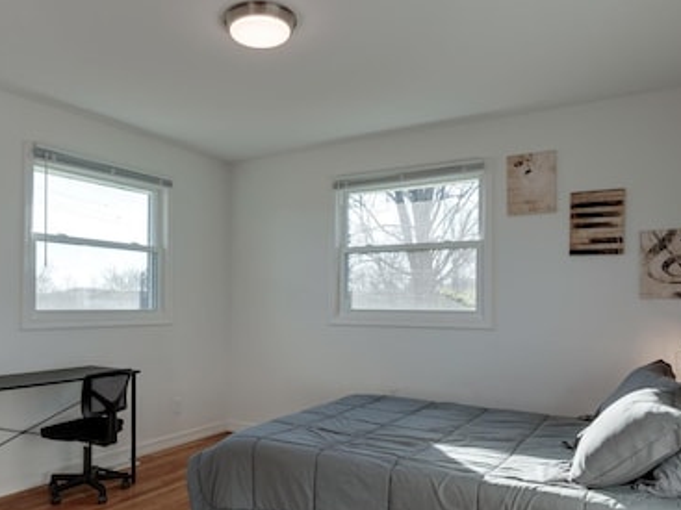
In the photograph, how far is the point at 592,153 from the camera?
397 centimetres

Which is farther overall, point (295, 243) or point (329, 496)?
point (295, 243)

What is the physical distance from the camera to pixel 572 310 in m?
3.93

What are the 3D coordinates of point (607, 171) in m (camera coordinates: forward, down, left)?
(3.92, -0.51, -1.68)

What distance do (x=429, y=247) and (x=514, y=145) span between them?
3.00 ft

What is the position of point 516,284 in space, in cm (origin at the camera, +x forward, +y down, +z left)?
(412, 22, -120)

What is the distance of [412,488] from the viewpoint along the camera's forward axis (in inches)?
91.5

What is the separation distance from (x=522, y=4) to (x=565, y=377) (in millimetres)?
2330

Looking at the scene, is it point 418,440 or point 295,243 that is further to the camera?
point 295,243

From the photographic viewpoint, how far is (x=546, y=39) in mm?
3090

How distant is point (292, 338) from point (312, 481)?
2.46m

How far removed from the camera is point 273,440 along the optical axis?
2.73m

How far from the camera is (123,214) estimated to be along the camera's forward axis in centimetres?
437

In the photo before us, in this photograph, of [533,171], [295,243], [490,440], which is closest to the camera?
[490,440]

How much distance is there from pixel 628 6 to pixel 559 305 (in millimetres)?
1860

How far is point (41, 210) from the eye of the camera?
12.3 feet

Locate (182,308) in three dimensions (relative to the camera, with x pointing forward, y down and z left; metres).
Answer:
(4.79, 0.46, 1.34)

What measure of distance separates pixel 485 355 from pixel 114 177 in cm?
299

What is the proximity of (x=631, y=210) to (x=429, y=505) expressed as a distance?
8.11 ft

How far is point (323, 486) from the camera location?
2.50m

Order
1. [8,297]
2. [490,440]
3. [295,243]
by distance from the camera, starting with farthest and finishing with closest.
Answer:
[295,243], [8,297], [490,440]

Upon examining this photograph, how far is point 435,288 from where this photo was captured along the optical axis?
445 centimetres

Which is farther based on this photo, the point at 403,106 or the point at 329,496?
the point at 403,106
